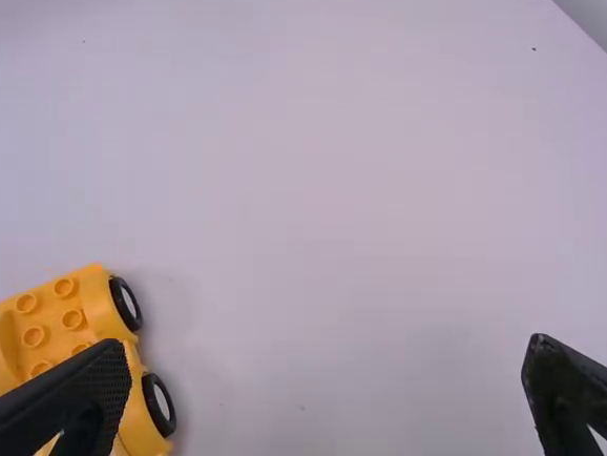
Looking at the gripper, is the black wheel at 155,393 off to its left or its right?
left

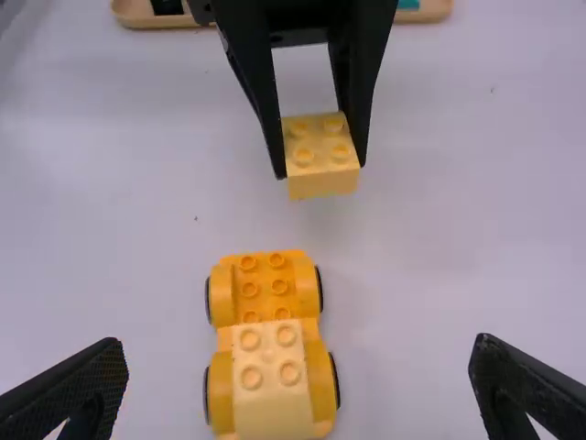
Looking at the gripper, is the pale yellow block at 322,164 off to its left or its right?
right

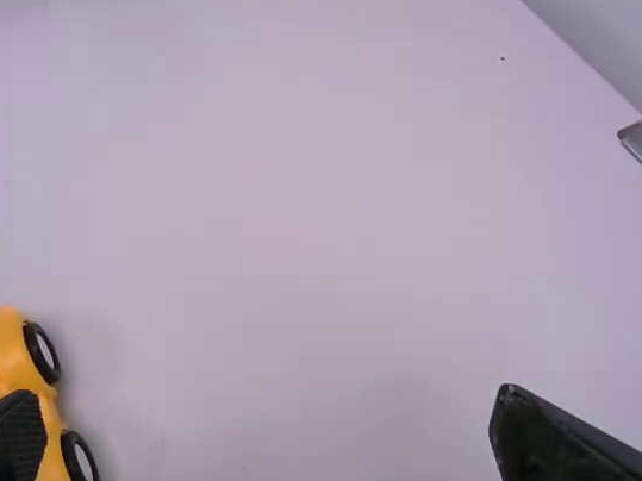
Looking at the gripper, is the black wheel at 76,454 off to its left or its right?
left

